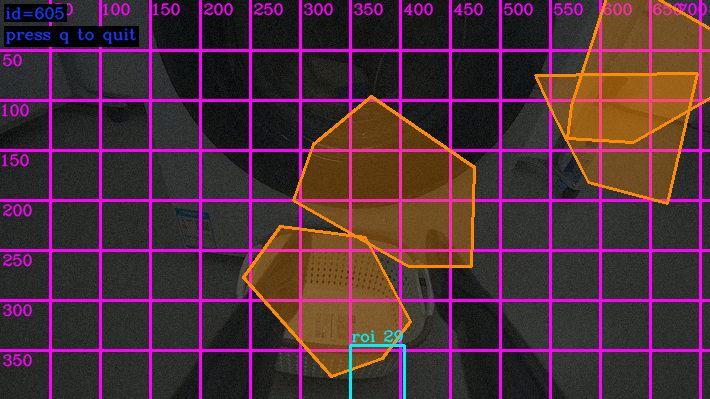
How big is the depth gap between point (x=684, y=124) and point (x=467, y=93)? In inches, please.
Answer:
About 85.3 in.
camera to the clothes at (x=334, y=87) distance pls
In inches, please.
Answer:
I'd say 21.4 in.
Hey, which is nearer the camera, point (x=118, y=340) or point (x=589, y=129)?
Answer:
Point (x=118, y=340), it seems.
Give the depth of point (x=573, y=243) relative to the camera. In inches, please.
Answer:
Point (x=573, y=243) sits about 34.3 in away.
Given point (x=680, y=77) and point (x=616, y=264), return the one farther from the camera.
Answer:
Point (x=680, y=77) is farther.
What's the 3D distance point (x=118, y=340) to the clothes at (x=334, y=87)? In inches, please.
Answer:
22.6 in or so.
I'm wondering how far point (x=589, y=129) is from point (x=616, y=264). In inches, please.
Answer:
I get 62.0 in.
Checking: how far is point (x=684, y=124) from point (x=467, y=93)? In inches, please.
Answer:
approx 148.5 in
